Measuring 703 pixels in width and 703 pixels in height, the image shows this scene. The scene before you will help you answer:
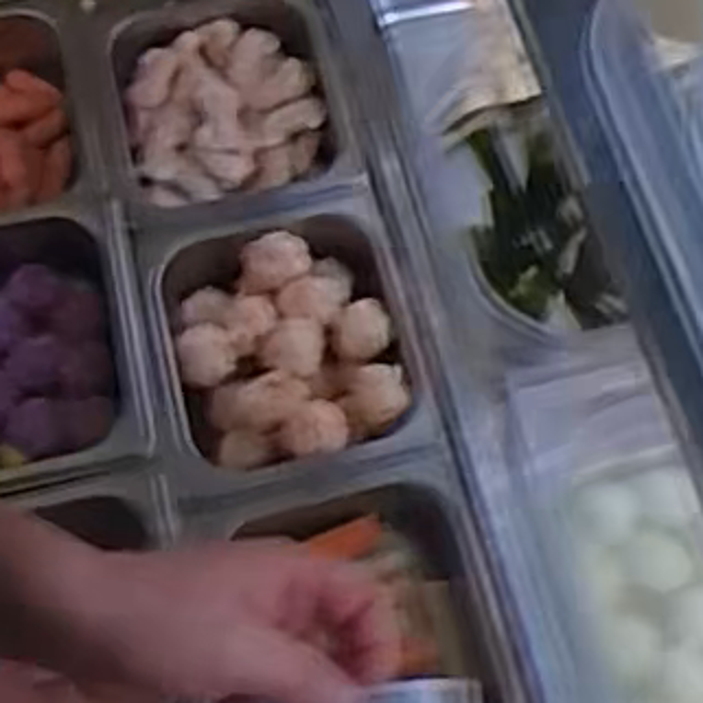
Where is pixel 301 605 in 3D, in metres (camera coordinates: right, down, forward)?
(-0.018, 0.090, 0.452)

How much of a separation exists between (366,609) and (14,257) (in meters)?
0.430

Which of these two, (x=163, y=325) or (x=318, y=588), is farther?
(x=163, y=325)

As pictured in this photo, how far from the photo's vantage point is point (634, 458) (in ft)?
1.752

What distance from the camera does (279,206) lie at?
0.780 metres

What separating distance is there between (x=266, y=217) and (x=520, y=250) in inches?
9.99

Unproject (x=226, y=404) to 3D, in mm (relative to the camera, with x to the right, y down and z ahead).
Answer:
(-75, 31, 756)

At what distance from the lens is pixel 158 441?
0.732 m

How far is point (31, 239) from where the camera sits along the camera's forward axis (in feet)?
2.576

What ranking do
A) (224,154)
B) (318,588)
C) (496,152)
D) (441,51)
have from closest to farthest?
1. (318,588)
2. (496,152)
3. (224,154)
4. (441,51)

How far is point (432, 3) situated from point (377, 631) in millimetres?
576

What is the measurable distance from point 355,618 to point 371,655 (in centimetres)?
1.5

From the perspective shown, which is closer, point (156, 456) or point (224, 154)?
point (156, 456)

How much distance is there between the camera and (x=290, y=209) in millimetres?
779

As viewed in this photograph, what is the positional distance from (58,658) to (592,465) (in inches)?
9.02

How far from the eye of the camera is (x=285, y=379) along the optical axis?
0.747m

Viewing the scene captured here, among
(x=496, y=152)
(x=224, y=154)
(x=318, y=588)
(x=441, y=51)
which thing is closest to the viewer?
(x=318, y=588)

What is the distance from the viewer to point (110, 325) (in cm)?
77.4

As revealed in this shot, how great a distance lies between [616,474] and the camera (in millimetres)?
533

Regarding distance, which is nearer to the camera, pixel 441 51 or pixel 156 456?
pixel 156 456

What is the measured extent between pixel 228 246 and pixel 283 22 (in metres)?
0.167

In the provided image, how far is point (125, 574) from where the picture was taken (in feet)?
1.474

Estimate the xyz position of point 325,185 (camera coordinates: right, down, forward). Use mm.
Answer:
(-17, -106, 777)
